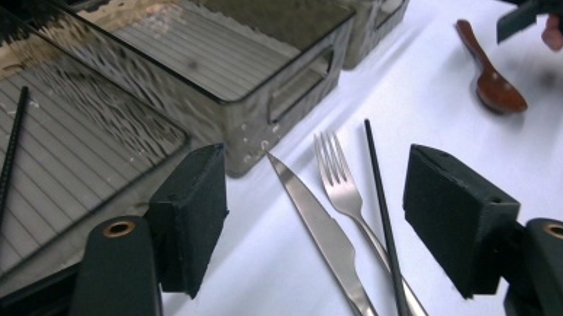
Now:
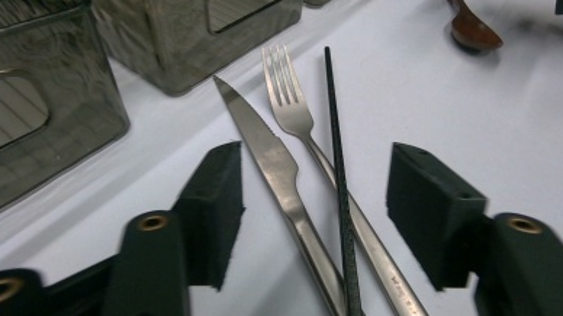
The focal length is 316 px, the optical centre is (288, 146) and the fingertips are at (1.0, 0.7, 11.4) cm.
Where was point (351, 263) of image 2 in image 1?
out of view
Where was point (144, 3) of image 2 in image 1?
[223, 119]
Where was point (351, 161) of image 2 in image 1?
[400, 240]
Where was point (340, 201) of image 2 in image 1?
[395, 284]
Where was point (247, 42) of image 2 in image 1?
[295, 118]
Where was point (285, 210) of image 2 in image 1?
[350, 297]
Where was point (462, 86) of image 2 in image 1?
[491, 150]
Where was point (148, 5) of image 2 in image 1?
[227, 121]
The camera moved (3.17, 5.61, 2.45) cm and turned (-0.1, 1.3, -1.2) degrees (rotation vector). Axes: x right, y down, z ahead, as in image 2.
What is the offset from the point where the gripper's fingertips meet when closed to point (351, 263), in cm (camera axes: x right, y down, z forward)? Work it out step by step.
Match in image 1: out of view, so can't triangulate
Depth by eye ≈ 14.5 cm
Right of the camera = (x − centre x) × depth ÷ focal length = (351 − 288) × 14.5 ÷ 316 = 2.9 cm
Down from the camera = (y − centre y) × depth ÷ focal length = (263 − 146) × 14.5 ÷ 316 = 5.4 cm
From the fingertips = (right, down, depth) − fingertips = (2.9, 5.4, 14.5) − (1.0, 0.7, 11.4) = (1.9, 4.7, 3.1) cm
Between the fingers? no
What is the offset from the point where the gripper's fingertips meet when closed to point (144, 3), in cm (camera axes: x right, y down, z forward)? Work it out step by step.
Match in image 1: (223, 119)
Lens distortion: small
With the camera's turn undone = (223, 119) rotated by (0.1, -1.3, 1.2) degrees = (216, 117)
Shift in y = 117 − 3 = 114 px
Pixels from centre = 117 − 146 = -29 px
Depth = (focal length × move down − pixels from centre × move ahead) ÷ shift = (316 × 5.61 − (-29) × 2.45) ÷ 114 = (1772.76 − (-71.05)) ÷ 114 = 1843.81 ÷ 114 = 16.2 cm
Right of the camera = (x − centre x) × depth ÷ focal length = (144 − 288) × 16.2 ÷ 316 = -7.4 cm
Down from the camera = (y − centre y) × depth ÷ focal length = (3 − 146) × 16.2 ÷ 316 = -7.3 cm
From the fingertips = (right, down, depth) − fingertips = (-7.4, -7.3, 16.2) − (1.0, 0.7, 11.4) = (-8.4, -8.0, 4.8) cm
Between the fingers? no
